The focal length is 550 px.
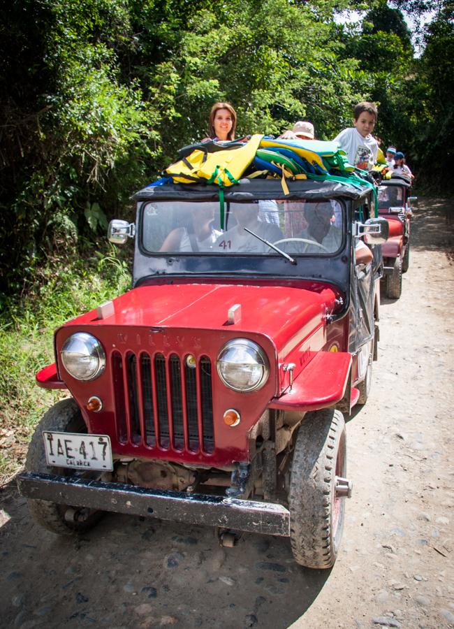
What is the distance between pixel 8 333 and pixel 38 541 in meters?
2.98

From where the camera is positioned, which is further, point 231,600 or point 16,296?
point 16,296

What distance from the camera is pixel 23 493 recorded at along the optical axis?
2.86 meters

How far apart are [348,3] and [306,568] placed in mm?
12138

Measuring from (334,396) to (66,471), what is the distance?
1580mm

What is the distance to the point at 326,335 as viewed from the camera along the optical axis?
3592 millimetres

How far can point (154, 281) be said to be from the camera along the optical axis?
12.8 feet

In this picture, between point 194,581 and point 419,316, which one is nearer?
point 194,581

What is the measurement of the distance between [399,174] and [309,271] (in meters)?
7.35

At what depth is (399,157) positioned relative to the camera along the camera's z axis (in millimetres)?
12430

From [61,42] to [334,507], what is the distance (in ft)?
18.4

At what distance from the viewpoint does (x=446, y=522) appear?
3.38 m

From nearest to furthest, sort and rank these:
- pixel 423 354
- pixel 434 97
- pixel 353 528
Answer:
pixel 353 528 → pixel 423 354 → pixel 434 97

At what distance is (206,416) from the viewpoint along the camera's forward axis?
284 centimetres

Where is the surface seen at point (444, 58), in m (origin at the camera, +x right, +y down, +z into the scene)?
(7.47, -8.78, 18.77)

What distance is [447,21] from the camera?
18.9 m

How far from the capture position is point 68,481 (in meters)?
2.80

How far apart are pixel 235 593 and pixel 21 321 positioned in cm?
420

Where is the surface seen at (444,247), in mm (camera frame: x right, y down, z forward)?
(4936, -1529, 12406)

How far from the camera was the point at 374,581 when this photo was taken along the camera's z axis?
293cm

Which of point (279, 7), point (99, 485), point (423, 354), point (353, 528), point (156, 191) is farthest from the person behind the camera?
point (279, 7)

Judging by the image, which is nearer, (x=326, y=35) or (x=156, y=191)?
(x=156, y=191)

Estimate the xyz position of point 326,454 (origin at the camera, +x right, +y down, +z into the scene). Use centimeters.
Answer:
(51, 71, 278)
